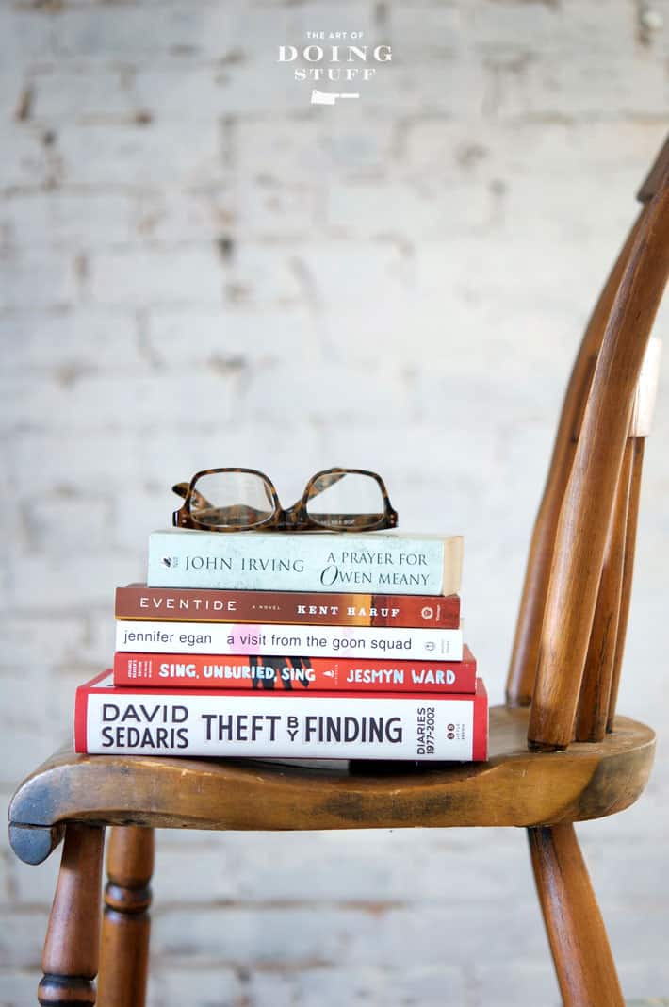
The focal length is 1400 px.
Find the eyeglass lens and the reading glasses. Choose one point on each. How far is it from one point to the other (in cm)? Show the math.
Eyeglass lens: pixel (232, 500), depth ≈ 90.2 cm
Reading glasses: pixel (267, 511), depth ≈ 89.3 cm
Difference across the image ≈ 2.4 cm
Depth difference = 90.2 - 89.3 = 0.9 cm
Total distance = √(difference across the image² + depth difference²) = √(2.4² + 0.9²) = 2.6 cm
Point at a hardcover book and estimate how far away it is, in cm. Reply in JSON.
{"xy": [277, 722], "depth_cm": 79.7}
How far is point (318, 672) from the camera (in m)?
0.808
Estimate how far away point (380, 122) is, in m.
1.311
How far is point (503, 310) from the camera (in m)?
1.314
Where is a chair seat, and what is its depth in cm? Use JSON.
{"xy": [341, 786], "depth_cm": 77.8}
